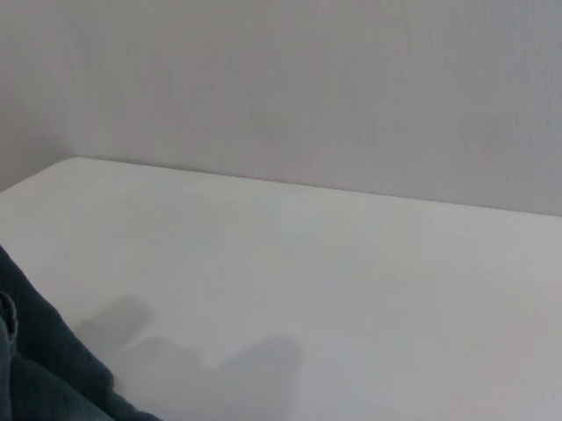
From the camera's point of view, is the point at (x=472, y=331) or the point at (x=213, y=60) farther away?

the point at (x=213, y=60)

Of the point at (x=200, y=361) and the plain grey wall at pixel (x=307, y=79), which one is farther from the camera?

the plain grey wall at pixel (x=307, y=79)

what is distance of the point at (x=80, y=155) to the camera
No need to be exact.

0.71 m

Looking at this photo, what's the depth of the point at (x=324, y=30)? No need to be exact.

0.38 m

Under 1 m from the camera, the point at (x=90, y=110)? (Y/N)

Y

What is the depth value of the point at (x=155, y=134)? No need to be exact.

0.58 m

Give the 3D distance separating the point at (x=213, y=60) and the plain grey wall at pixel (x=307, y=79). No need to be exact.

0.10 m

